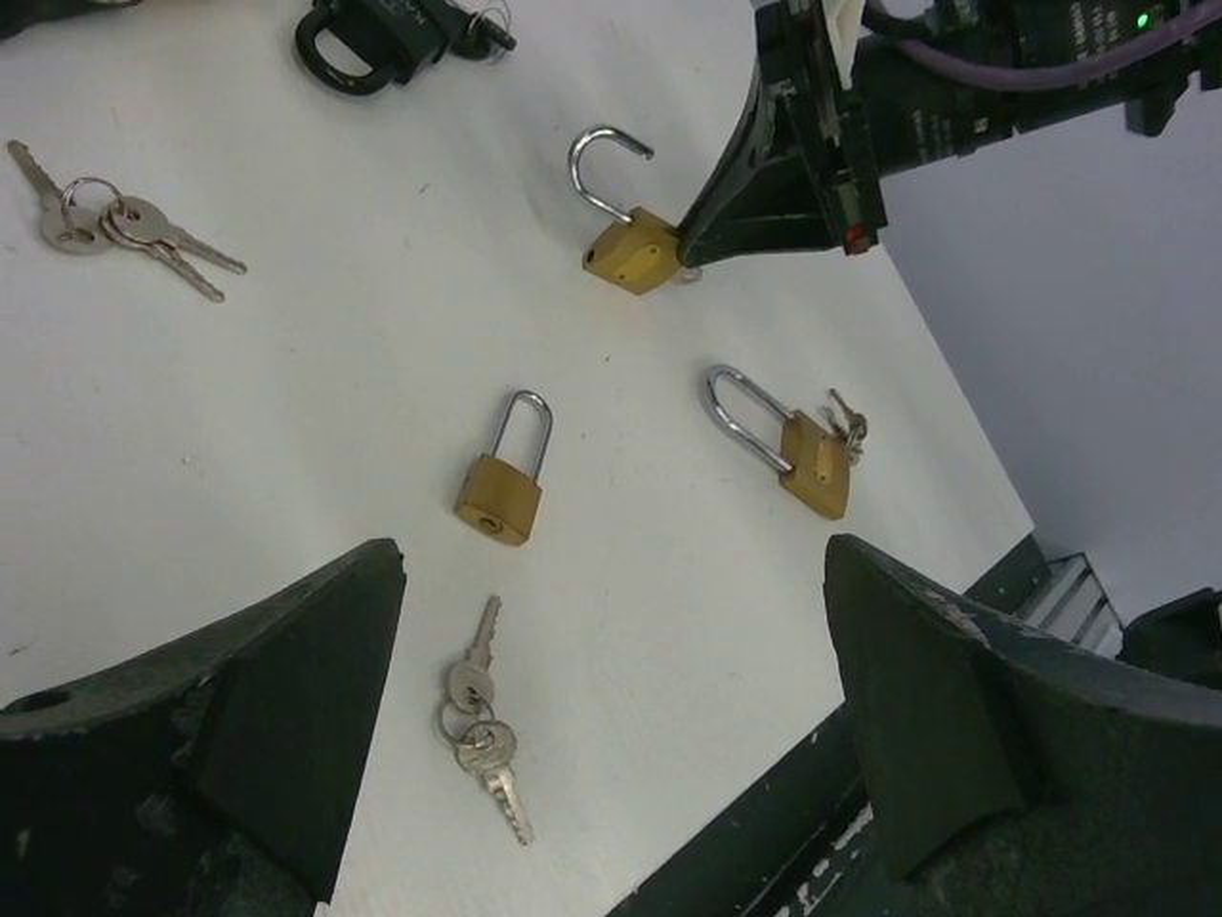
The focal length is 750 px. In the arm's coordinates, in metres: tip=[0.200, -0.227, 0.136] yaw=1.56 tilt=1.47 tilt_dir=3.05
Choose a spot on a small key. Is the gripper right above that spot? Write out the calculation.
Small key: pixel (83, 239)
Going straight down, the gripper lands at: (357, 693)
Error right in the picture ~ -0.117 m
Error up in the picture ~ 0.123 m
Picture right, in the arm's axes = (cos(yaw), sin(yaw)) = (cos(1.56), sin(1.56)) = (0.011, 1.000)
Picture up, in the arm's axes = (-sin(yaw), cos(yaw)) = (-1.000, 0.011)
Move = error right * picture right + error up * picture up = -0.117 * (0.011, 1.000) + 0.123 * (-1.000, 0.011) = (-0.124, -0.116) m
Goal = tip + move = (0.200, -0.227) + (-0.124, -0.116) = (0.076, -0.343) m
Distance to move = sqrt((-0.124)**2 + (-0.116)**2) = 0.170 m
Lined up (within 0.02 m)? 0.170 >= 0.02, so no
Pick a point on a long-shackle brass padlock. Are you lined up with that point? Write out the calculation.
Long-shackle brass padlock: pixel (499, 497)
Going straight down, the gripper lands at: (357, 693)
Error right in the picture ~ 0.035 m
Error up in the picture ~ 0.076 m
Picture right, in the arm's axes = (cos(yaw), sin(yaw)) = (cos(1.56), sin(1.56)) = (0.011, 1.000)
Picture up, in the arm's axes = (-sin(yaw), cos(yaw)) = (-1.000, 0.011)
Move = error right * picture right + error up * picture up = 0.035 * (0.011, 1.000) + 0.076 * (-1.000, 0.011) = (-0.076, 0.036) m
Goal = tip + move = (0.200, -0.227) + (-0.076, 0.036) = (0.124, -0.191) m
Distance to move = sqrt((-0.076)**2 + 0.036**2) = 0.084 m
Lined up (within 0.02 m)? 0.084 >= 0.02, so no
